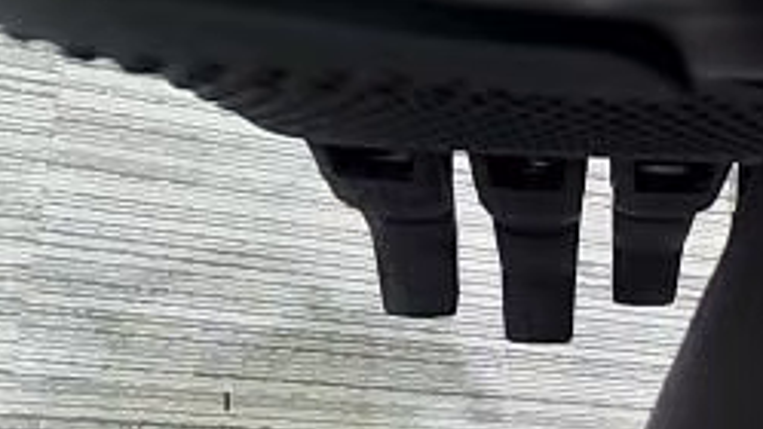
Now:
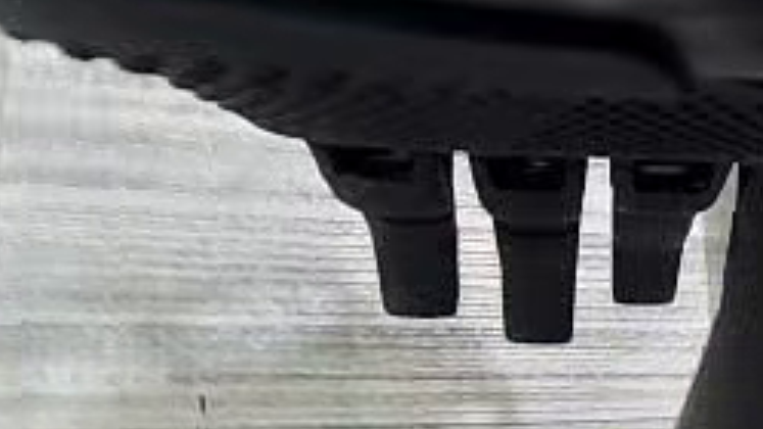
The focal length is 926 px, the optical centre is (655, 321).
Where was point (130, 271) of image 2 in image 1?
[168, 264]
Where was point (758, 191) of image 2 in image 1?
on the gripper
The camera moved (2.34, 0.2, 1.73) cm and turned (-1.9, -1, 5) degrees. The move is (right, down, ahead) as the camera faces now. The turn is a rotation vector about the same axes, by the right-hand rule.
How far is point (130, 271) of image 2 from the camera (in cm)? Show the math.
Match in image 1: (168, 264)
Lens distortion: small
With the camera's turn undone = (168, 264) rotated by (1.9, 1, -5) degrees = (183, 276)
Parallax in x = 183 - 130 = 53 px
Pixels from centre = 183 - 655 = -472 px
Depth = (focal length * move right - pixels from centre * move ahead) / parallax = (926 * 2.34 - (-472) * 1.73) / 53 = (2166.84 - (-816.56)) / 53 = 2983.4 / 53 = 56.3 cm
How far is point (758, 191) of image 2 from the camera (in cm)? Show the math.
Match in image 1: it moves with the camera, so can't triangulate
Depth ≈ 7.7 cm
